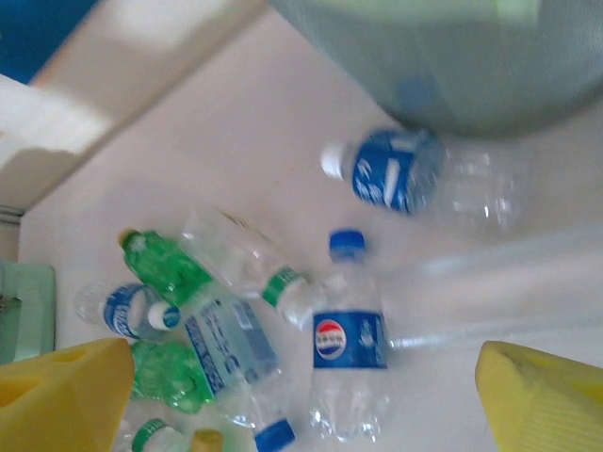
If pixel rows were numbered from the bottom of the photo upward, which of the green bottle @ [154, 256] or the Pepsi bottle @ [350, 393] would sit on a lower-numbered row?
the Pepsi bottle

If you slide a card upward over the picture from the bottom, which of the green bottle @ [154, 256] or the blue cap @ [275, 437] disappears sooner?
the blue cap

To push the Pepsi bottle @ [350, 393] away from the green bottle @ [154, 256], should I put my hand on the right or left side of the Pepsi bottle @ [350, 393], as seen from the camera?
left

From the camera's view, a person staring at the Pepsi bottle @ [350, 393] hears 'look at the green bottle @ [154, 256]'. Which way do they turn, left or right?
left

